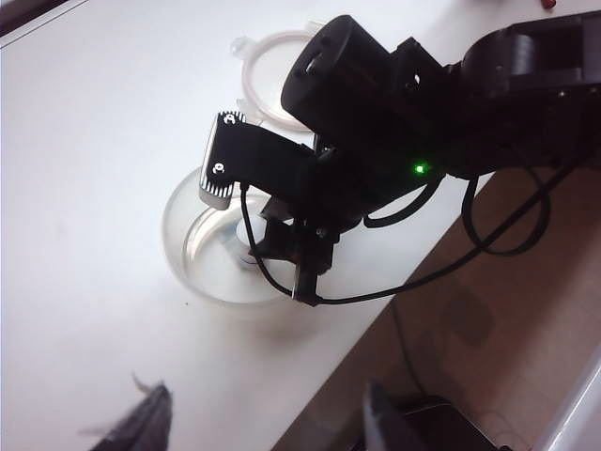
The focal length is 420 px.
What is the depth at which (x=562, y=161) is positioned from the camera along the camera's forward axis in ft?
0.695

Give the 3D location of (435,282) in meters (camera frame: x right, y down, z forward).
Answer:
(0.378, 0.166, 1.272)

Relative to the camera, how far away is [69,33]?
0.542 m

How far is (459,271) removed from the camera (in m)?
1.296

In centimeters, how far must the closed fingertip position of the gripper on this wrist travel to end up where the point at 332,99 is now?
16.3

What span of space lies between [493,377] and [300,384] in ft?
3.178

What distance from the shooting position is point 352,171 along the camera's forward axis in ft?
0.903

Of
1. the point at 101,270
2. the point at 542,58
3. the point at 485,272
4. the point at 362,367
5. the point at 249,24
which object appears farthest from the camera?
the point at 485,272

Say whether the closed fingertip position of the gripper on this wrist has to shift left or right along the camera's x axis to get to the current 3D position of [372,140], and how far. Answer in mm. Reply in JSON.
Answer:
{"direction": "right", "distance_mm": 45}

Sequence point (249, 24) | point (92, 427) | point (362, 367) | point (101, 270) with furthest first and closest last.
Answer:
point (362, 367) > point (249, 24) > point (101, 270) > point (92, 427)

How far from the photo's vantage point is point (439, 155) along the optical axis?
235 millimetres

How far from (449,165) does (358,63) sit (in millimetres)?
76

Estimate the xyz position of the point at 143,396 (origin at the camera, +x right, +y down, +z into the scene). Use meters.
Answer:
(-0.153, 0.156, 0.396)

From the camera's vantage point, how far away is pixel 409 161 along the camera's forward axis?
0.246 meters

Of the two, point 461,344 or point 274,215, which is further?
point 461,344

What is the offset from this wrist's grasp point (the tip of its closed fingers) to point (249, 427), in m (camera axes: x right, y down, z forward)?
(-0.045, 0.147, 0.301)

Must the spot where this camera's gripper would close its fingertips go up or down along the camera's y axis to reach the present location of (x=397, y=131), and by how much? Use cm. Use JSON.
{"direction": "up", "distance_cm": 8.9}

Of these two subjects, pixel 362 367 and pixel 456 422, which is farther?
pixel 362 367

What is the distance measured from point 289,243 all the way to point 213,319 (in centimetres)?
15.9

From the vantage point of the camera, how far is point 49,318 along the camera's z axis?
0.412 meters

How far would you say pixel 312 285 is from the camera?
30.7 centimetres

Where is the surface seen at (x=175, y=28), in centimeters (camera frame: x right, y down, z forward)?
(-17.6, -26.1, 56.5)

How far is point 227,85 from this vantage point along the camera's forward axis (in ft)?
1.774

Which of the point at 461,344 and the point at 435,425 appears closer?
the point at 435,425

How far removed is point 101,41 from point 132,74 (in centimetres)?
6.6

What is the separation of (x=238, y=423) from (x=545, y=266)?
1.239 metres

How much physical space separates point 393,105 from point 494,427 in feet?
3.892
